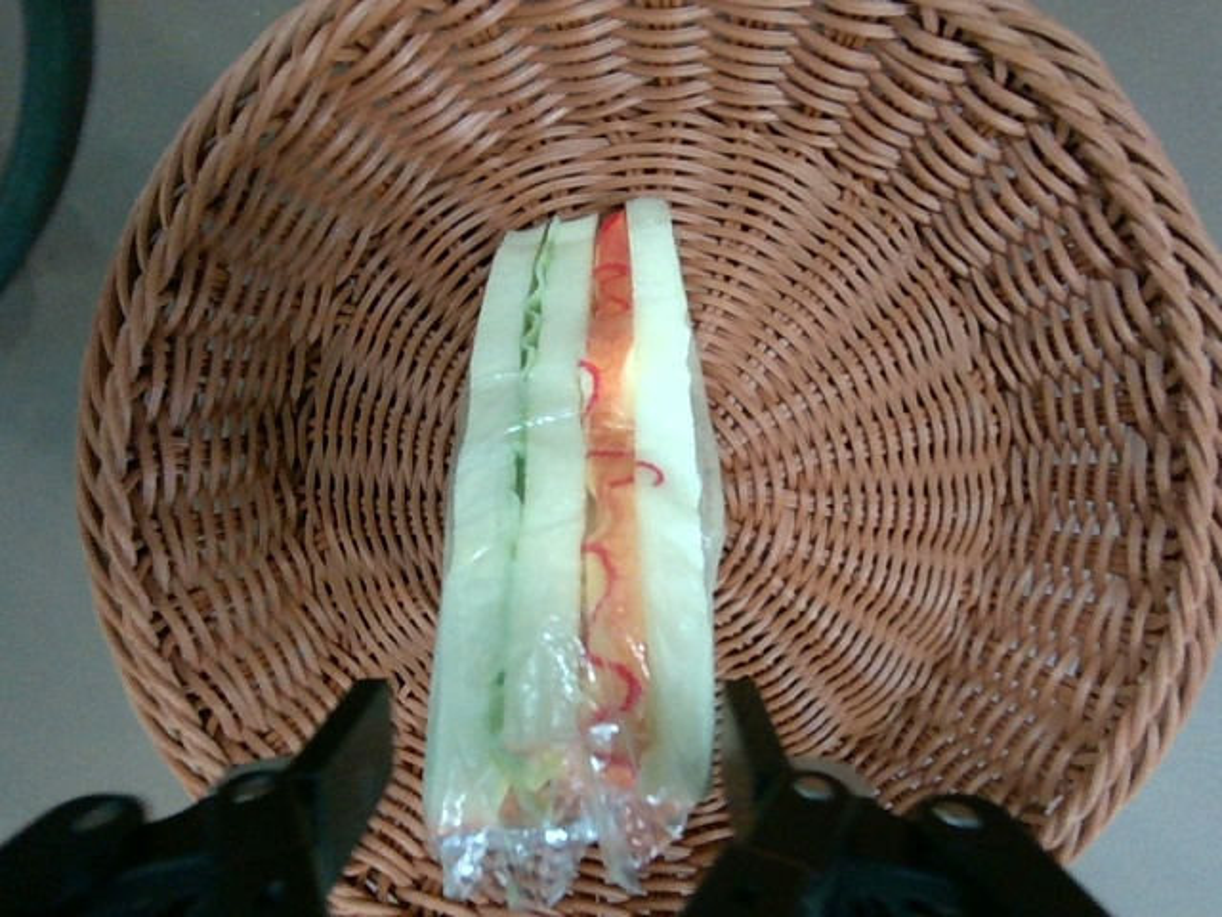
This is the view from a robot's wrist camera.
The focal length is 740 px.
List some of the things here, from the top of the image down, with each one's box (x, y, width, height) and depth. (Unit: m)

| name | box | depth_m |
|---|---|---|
| brown wicker basket | [80, 0, 1142, 913] | 0.218 |
| dark green round object | [0, 0, 94, 290] | 0.219 |
| wrapped sandwich | [424, 199, 300, 708] | 0.123 |

